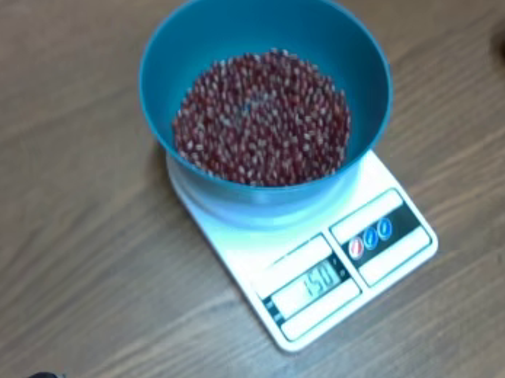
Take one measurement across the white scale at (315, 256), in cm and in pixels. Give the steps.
Real span ≈ 15.1 cm
Opposite edges: (223, 260), (378, 157)
Apparent span = √((378 − 223)² + (260 − 157)²) = 186 px
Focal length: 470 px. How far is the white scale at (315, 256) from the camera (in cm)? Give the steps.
Depth = focal length × real span ÷ apparent span = 470 × 15.1 ÷ 186 = 38.2 cm
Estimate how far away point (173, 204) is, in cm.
38.2
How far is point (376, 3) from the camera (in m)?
0.483
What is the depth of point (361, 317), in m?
0.363
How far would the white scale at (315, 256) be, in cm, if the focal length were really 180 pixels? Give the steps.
Depth = focal length × real span ÷ apparent span = 180 × 15.1 ÷ 186 = 14.6 cm
